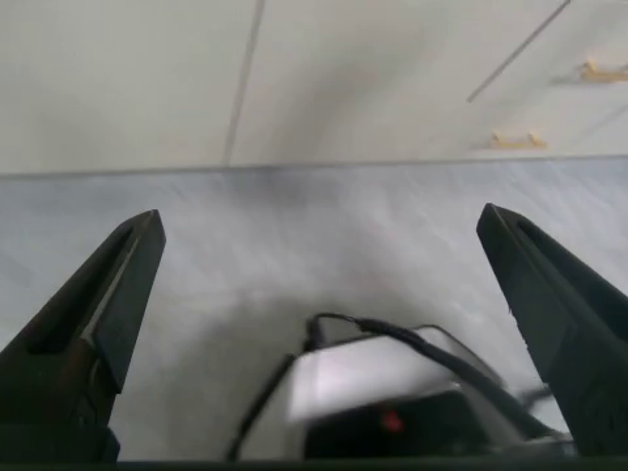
### What distance is the surface at (264, 183) from the camera at (m)? Reply in plain English.
Close to 0.923 metres.

### What's the z-distance of the surface at (194, 338) from the camera (m)? Reply in plain English.
Maybe 0.776 metres.

### how far away is the surface at (220, 202) from the camera in this shot
Use m. Reply in plain English.
It's 0.877 metres away.

### Camera-to-surface at (127, 186) range (m)? Reply in plain English.
Depth: 0.821 metres.

### In three-dimensional space, how far apart are the surface at (264, 183) and the surface at (190, 238) (m)? Reply in plain English.
Estimated: 0.203 metres.

